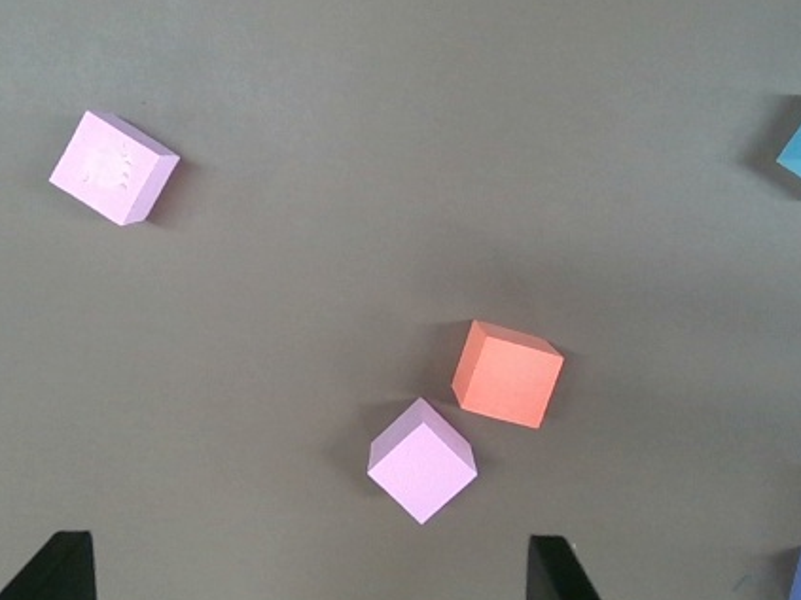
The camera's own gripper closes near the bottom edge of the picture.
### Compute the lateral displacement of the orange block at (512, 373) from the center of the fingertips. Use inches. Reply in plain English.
In the left-right direction, the orange block at (512, 373) is displaced from the claw by 5.0 in to the right.

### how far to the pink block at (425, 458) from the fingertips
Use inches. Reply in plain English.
The distance separating the pink block at (425, 458) from the fingertips is 16.0 in.

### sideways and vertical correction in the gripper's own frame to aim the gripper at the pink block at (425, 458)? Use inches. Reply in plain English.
Aligning the claw with the pink block at (425, 458) in the gripper's own frame takes 2.4 in to the right and 3.7 in down.

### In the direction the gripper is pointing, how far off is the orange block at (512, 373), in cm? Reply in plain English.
The forward offset of the orange block at (512, 373) from the gripper's fingertips along the tool axis is 38.6 cm.

